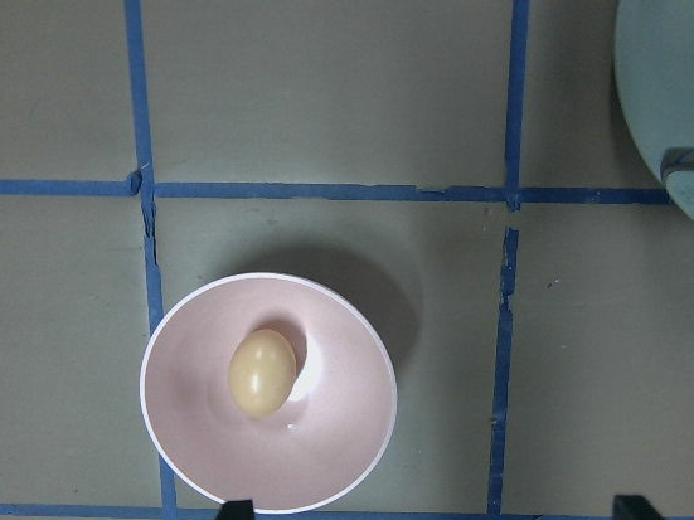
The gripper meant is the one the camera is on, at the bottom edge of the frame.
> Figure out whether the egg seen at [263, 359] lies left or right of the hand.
left
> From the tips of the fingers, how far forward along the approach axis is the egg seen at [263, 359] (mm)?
208
